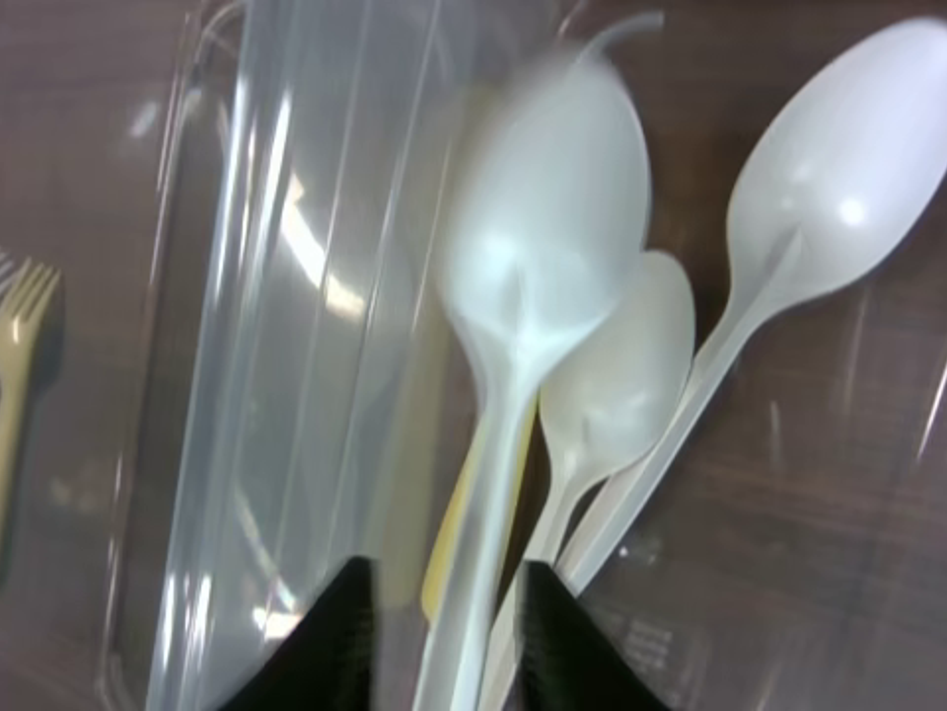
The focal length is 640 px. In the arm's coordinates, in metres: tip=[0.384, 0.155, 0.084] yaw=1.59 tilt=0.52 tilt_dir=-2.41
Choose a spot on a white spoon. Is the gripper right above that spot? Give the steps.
White spoon: pixel (553, 206)
Where the gripper would land: (559, 470)
Error right in the picture ≈ 0.000 m
Error up in the picture ≈ 0.070 m
Picture right, in the arm's axes = (cos(yaw), sin(yaw)) = (cos(1.59), sin(1.59)) = (-0.019, 1.000)
Picture up, in the arm's axes = (-sin(yaw), cos(yaw)) = (-1.000, -0.019)
Move = error right × picture right + error up × picture up = 0.000 × (-0.019, 1.000) + 0.070 × (-1.000, -0.019) = (-0.070, -0.001) m
New position = tip + move = (0.384, 0.155) + (-0.070, -0.001) = (0.314, 0.154) m
Length of the move = √((-0.070)² + (-0.001)²) = 0.070 m
Lined up (within 0.02 m)? 0.070 ≥ 0.02, so no
